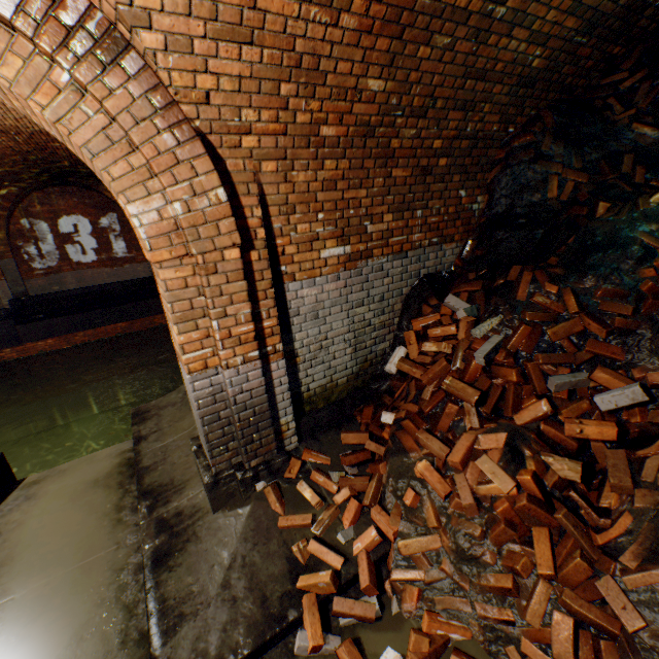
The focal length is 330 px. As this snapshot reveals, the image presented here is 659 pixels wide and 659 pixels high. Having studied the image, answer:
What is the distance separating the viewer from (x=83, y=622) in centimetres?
267

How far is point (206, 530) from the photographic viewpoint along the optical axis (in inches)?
124

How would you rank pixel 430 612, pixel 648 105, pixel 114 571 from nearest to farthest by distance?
pixel 430 612, pixel 114 571, pixel 648 105

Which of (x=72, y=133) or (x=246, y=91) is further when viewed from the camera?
(x=246, y=91)

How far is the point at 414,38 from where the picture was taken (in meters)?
2.73

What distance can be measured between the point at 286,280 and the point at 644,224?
3350 mm

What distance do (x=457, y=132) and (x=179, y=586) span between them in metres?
5.23

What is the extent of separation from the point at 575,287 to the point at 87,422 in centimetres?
1675

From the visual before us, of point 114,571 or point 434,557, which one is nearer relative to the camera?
point 434,557

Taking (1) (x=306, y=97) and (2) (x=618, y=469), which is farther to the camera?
(1) (x=306, y=97)

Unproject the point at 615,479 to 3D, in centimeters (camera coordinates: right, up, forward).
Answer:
(190, -100, 219)

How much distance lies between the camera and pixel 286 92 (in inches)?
101

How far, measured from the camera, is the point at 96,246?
47.1 ft

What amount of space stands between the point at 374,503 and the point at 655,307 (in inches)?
114

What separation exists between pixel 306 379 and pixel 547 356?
240 cm

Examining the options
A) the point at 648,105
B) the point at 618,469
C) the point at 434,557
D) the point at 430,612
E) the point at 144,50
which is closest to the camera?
the point at 144,50

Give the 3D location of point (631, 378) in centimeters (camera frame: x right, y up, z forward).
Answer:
(253, -41, 276)

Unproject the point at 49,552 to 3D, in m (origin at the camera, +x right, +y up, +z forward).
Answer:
(-2.80, -2.23, 3.30)

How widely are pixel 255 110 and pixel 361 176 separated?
1.24m

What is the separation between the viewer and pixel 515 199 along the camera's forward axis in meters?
4.30

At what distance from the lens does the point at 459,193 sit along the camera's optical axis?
426cm

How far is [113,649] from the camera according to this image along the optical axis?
97.4 inches

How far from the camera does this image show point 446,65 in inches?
121
